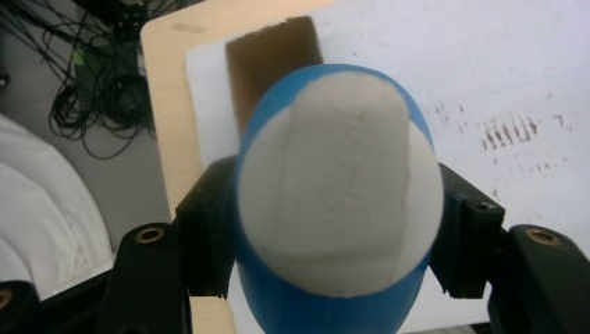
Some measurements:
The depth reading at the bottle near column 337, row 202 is 0.067 m.
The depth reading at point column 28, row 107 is 1.442 m.
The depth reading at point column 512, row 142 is 0.410 m.
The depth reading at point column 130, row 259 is 0.064 m.
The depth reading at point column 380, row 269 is 0.068 m.
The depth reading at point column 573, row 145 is 0.396 m.
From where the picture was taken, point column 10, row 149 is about 1.276 m away.
